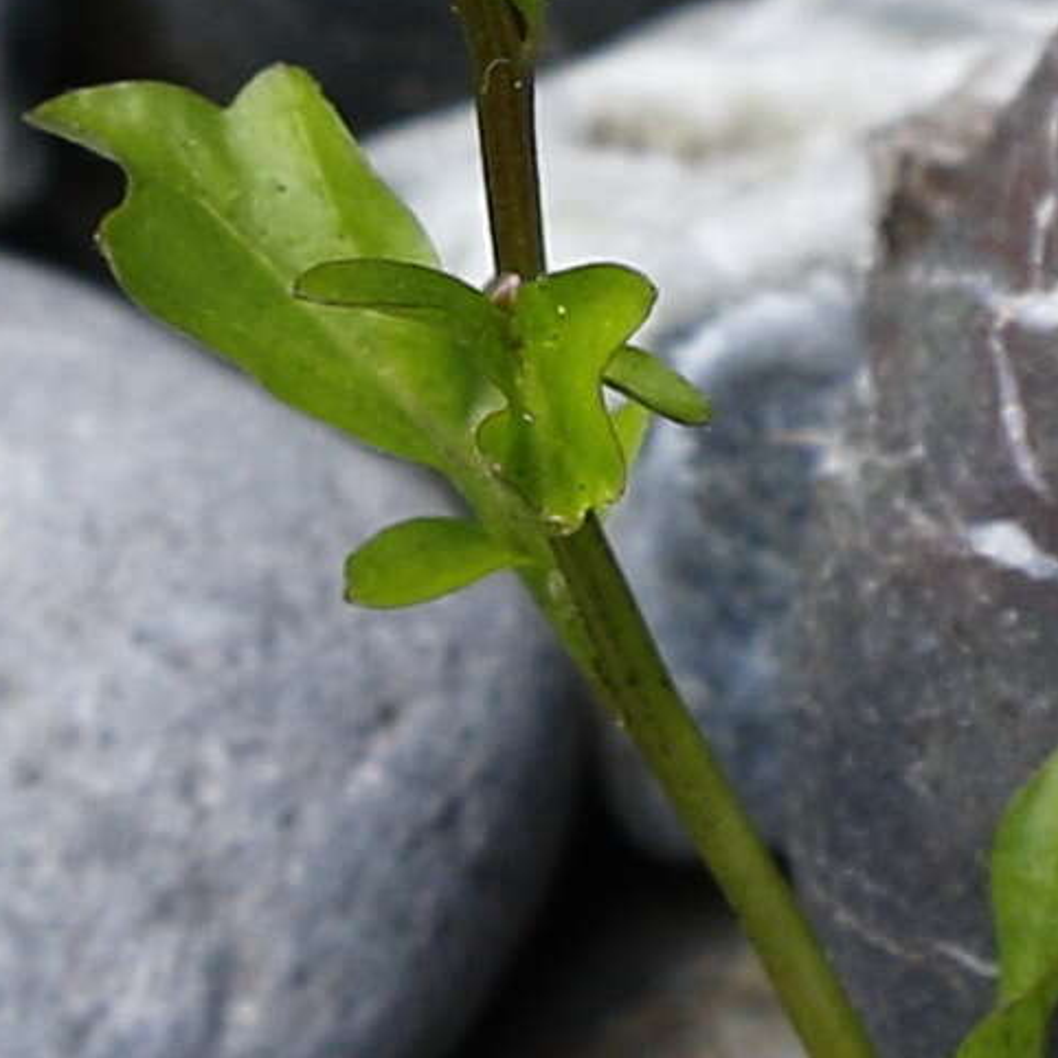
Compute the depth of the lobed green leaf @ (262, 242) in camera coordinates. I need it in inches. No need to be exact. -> 5 inches
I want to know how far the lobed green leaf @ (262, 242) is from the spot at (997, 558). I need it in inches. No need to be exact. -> 1 inch
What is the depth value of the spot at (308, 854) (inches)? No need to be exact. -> 6 inches
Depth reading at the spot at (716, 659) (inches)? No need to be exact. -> 6 inches
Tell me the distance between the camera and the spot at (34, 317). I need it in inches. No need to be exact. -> 6 inches
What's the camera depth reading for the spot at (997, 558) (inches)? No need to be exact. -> 5 inches
